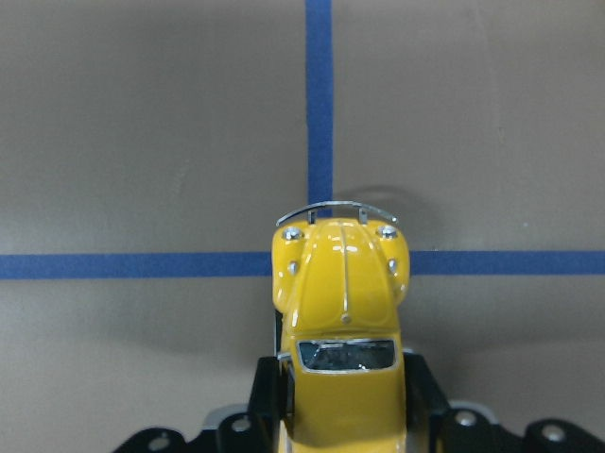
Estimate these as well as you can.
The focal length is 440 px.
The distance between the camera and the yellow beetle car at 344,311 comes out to 140 mm.
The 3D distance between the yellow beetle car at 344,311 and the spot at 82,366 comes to 114 mm.
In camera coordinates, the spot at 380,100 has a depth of 177 mm.
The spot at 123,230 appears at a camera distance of 176 mm.
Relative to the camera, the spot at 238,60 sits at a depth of 174 mm.
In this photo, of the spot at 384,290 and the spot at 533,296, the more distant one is the spot at 533,296.
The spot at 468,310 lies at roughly 182 mm from the camera.
